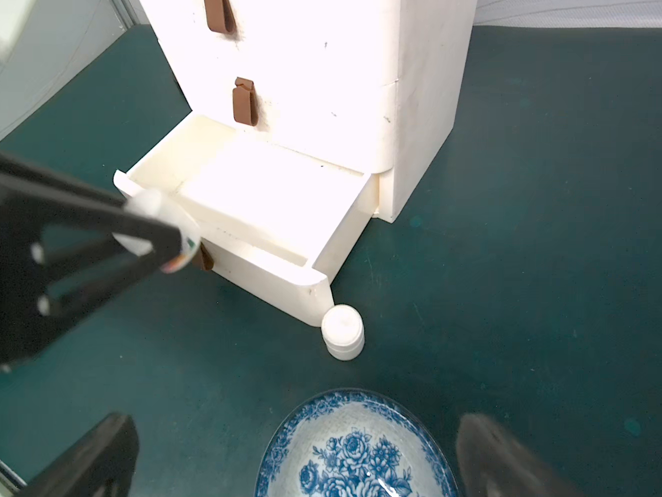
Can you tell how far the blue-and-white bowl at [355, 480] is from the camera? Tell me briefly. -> The depth of the blue-and-white bowl at [355, 480] is 236 millimeters.
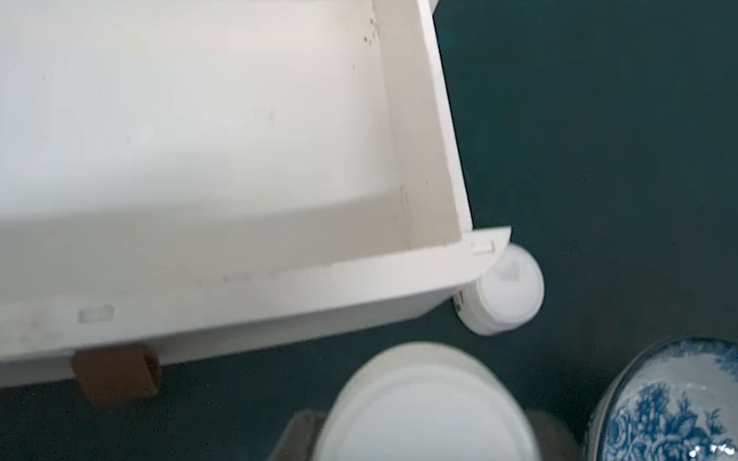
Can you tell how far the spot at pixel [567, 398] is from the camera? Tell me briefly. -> The depth of the spot at pixel [567, 398] is 261 millimeters.
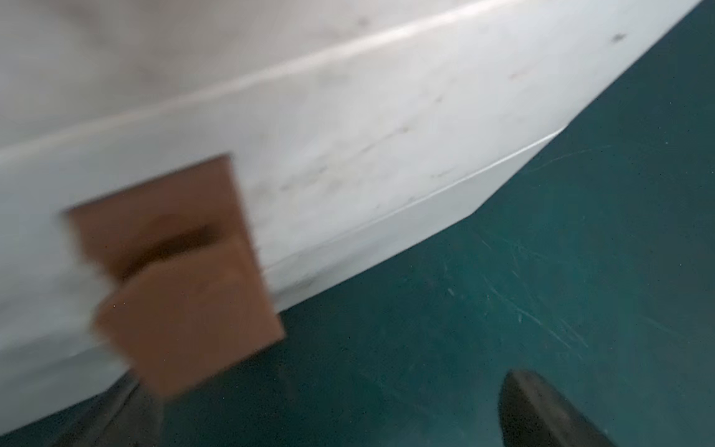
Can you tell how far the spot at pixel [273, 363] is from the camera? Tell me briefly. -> The depth of the spot at pixel [273, 363] is 169 millimeters.
